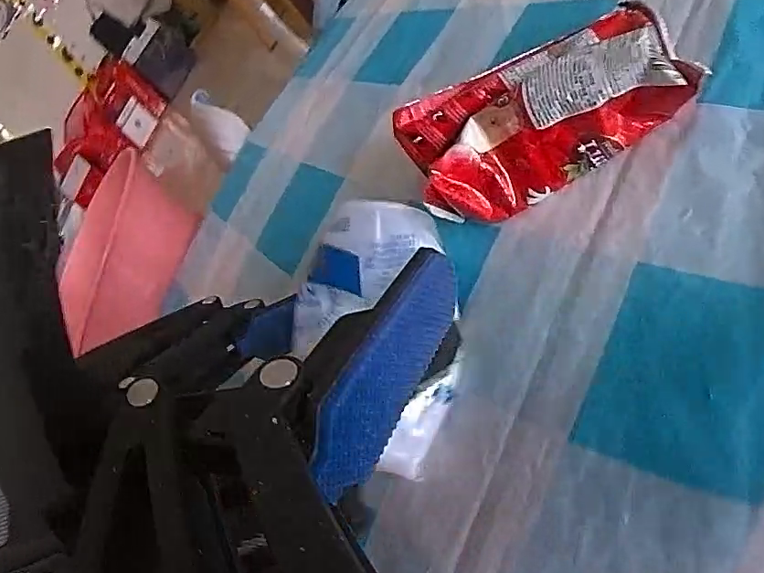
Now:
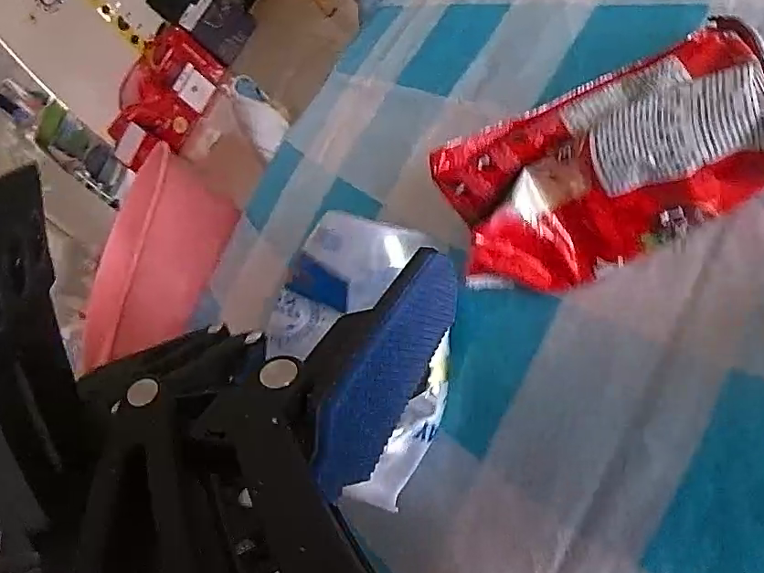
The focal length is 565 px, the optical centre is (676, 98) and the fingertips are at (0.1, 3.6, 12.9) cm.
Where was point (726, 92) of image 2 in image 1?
[626, 45]
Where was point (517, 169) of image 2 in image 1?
[464, 118]
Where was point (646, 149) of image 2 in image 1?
[565, 90]
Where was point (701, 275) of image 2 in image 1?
[612, 193]
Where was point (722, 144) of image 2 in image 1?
[623, 82]
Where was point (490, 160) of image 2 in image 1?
[442, 113]
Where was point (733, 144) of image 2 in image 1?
[631, 81]
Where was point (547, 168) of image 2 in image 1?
[488, 114]
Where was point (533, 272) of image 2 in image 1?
[477, 202]
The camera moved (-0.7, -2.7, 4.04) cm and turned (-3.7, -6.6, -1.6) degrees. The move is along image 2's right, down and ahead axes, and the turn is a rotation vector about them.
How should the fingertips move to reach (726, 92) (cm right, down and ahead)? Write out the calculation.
In image 1: (626, 45)
Lens distortion: small
Without the rotation = (626, 45) rotated by (3.7, 6.6, 1.6) degrees = (693, 8)
Shift in y = 8 - 92 = -84 px
Pixels from centre = 8 - 98 = -90 px
Depth = (focal length · move down - pixels from centre · move ahead) / shift = (565 · (-2.7) - (-90) · 4.04) / (-84) = (-1525.5 - (-363.6)) / (-84) = -1161.9 / (-84) = 13.8 cm
Right of the camera = (x - centre x) · depth / focal length = (726 - 676) · 13.8 / 565 = 1.2 cm
Down from the camera = (y - centre y) · depth / focal length = (92 - 98) · 13.8 / 565 = -0.1 cm
Offset = (right, down, depth) - fingertips = (1.2, -0.1, 13.8) - (0.1, 3.6, 12.9) = (1.1, -3.7, 0.9) cm
Would the fingertips close on that exact spot? no
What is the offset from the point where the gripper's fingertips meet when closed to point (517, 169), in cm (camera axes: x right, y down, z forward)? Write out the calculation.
In image 1: (464, 118)
Lens distortion: small
Without the rotation = (464, 118) rotated by (3.7, 6.6, 1.6) degrees = (536, 77)
Shift in y = 77 - 169 = -92 px
Pixels from centre = 77 - 98 = -21 px
Depth = (focal length · move down - pixels from centre · move ahead) / shift = (565 · (-2.7) - (-21) · 4.04) / (-92) = (-1525.5 - (-84.84)) / (-92) = -1440.66 / (-92) = 15.7 cm
Right of the camera ≈ -4.6 cm
Down from the camera ≈ 2.1 cm
Offset = (right, down, depth) - fingertips = (-4.6, 2.1, 15.7) - (0.1, 3.6, 12.9) = (-4.7, -1.5, 2.8) cm
Would the fingertips close on that exact spot? no
